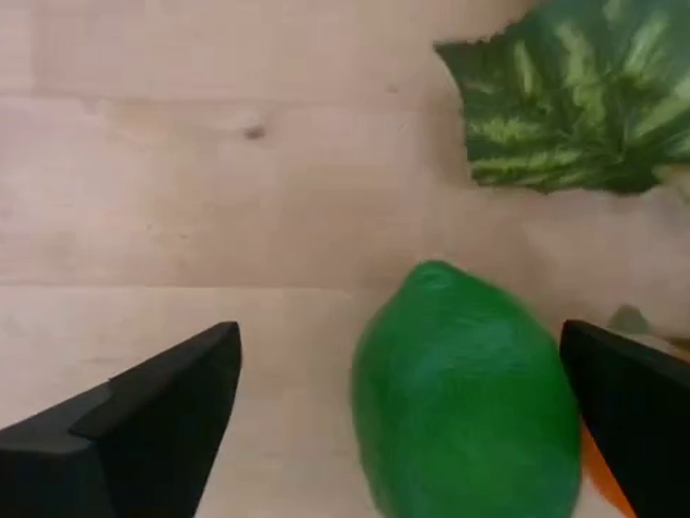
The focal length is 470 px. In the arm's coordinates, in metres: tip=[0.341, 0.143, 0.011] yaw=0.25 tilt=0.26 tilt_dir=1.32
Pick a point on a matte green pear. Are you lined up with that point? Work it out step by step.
Matte green pear: at (465, 403)
Spot straight below the gripper: (399, 344)
Gap right in the picture ≈ 0.005 m
Gap up in the picture ≈ -0.003 m
Picture right, in the arm's axes = (cos(yaw), sin(yaw)) = (cos(0.25), sin(0.25)) = (0.969, 0.247)
Picture up, in the arm's axes = (-sin(yaw), cos(yaw)) = (-0.247, 0.969)
Move = gap right · picture right + gap up · picture up = 0.005 · (0.969, 0.247) + (-0.003) · (-0.247, 0.969) = (0.006, -0.002) m
Goal = tip + move = (0.341, 0.143) + (0.006, -0.002) = (0.347, 0.141) m
Length of the move = √(0.006² + (-0.002)²) = 0.006 m
Lined up (within 0.02 m)? 0.006 < 0.02, so yes
